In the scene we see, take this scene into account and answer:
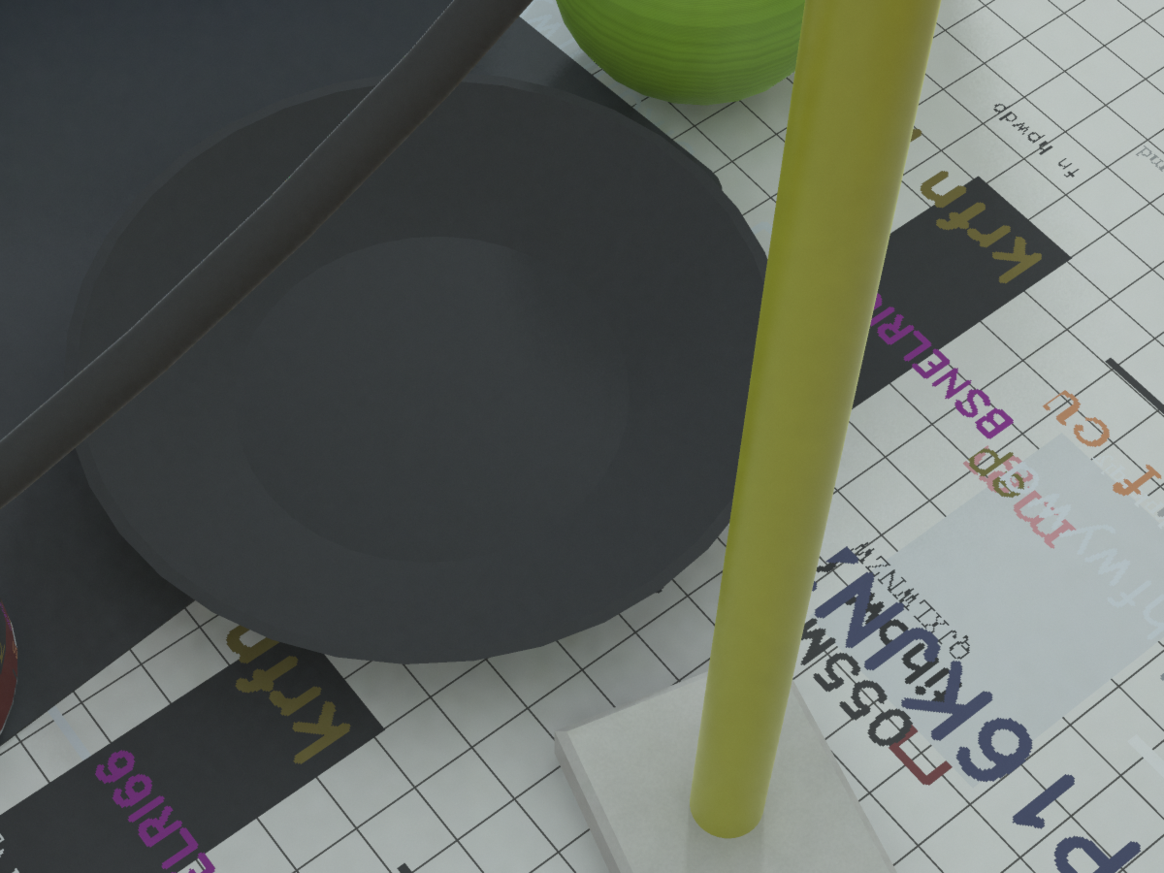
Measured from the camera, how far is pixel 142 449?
488 millimetres

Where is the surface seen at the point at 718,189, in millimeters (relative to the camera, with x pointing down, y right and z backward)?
(-60, 33, -522)

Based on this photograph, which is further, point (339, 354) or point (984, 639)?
point (339, 354)

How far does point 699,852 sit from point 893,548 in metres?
0.096

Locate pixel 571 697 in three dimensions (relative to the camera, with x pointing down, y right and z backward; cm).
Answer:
(5.8, -0.2, -47.5)

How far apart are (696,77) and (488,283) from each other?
73 mm

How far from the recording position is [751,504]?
335mm

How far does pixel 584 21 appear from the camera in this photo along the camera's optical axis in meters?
0.537

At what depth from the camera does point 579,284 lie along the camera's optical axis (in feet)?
1.744

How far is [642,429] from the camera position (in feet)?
1.661

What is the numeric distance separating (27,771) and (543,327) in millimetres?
161

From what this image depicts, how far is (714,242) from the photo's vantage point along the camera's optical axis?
1.700 ft

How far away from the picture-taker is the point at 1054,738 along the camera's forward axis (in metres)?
0.472

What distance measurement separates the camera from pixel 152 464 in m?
0.487

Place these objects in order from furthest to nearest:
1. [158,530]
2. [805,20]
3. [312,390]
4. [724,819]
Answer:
1. [312,390]
2. [158,530]
3. [724,819]
4. [805,20]

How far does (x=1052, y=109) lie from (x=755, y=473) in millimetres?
280

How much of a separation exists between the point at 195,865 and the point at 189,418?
10.8 cm

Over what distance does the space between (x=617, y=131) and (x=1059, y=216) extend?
0.386ft

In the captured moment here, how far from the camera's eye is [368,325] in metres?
0.524

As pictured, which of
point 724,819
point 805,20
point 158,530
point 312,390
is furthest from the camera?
point 312,390

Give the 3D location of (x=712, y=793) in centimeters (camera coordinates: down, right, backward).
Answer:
(7.1, 2.6, -42.6)

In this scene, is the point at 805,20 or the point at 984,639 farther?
the point at 984,639

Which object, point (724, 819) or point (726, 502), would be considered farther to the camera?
point (726, 502)
